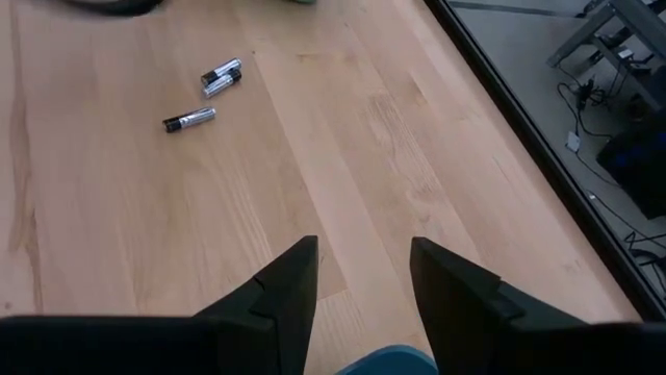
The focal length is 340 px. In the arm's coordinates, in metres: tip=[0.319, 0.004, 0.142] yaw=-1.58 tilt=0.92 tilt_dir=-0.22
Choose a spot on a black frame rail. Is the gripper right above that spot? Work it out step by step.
Black frame rail: at (520, 116)
Where the gripper would land: (292, 323)
Error right in the picture ≈ 0.275 m
Error up in the picture ≈ 0.259 m
Picture right, in the arm's axes = (cos(yaw), sin(yaw)) = (cos(-1.58), sin(-1.58)) = (-0.009, -1.000)
Picture up, in the arm's axes = (-sin(yaw), cos(yaw)) = (1.000, -0.009)
Move = error right × picture right + error up × picture up = 0.275 × (-0.009, -1.000) + 0.259 × (1.000, -0.009) = (0.257, -0.277) m
Target = tip + move = (0.319, 0.004) + (0.257, -0.277) = (0.576, -0.273) m
Distance to move = √(0.257² + (-0.277)²) = 0.378 m
Lined up (within 0.02 m)? 0.378 ≥ 0.02, so no
